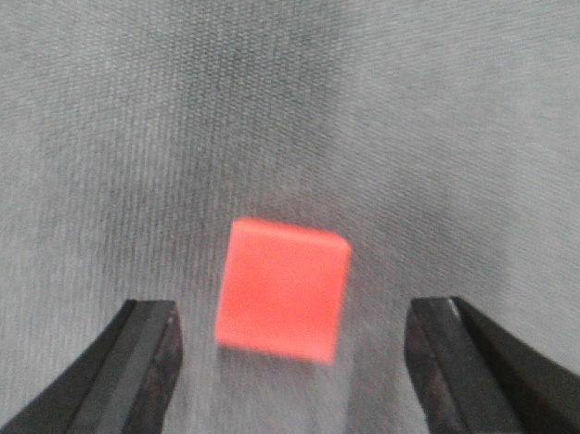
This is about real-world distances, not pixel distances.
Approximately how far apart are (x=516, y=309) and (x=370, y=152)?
0.08 m

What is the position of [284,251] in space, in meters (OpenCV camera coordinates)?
(-0.002, 0.010, 0.129)

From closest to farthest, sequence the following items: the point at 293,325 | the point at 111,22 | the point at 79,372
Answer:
the point at 79,372, the point at 293,325, the point at 111,22

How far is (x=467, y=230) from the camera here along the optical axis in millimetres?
165

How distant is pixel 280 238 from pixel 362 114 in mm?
61

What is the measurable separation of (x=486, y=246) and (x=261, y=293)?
0.09 metres

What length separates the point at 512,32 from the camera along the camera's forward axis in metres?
0.16

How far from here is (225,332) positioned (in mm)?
130

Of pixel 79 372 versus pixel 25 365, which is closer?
pixel 79 372

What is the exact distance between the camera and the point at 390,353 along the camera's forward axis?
16.5 cm

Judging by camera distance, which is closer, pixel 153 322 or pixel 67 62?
pixel 153 322

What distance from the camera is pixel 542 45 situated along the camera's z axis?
0.535 ft

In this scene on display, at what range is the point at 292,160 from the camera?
0.16 m

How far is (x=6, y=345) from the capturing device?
16.2 cm

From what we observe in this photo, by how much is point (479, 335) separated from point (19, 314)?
0.15 meters

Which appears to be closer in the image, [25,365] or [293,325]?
[293,325]

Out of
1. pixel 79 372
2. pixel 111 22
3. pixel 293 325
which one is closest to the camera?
pixel 79 372

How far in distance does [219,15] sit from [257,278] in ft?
0.31

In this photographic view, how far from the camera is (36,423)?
0.255 feet

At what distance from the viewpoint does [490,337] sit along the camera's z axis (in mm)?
92

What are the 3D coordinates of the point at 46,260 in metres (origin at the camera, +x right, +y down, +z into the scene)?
(-0.085, 0.015, 0.161)

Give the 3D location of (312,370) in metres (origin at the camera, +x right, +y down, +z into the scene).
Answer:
(0.008, 0.054, 0.165)
